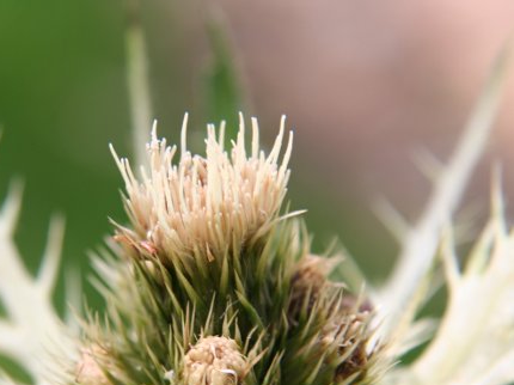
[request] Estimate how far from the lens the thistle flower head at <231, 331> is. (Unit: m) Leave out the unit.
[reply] 0.12
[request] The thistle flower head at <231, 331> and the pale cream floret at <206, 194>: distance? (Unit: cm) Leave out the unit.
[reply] 1
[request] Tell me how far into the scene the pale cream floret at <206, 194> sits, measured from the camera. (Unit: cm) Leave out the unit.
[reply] 12
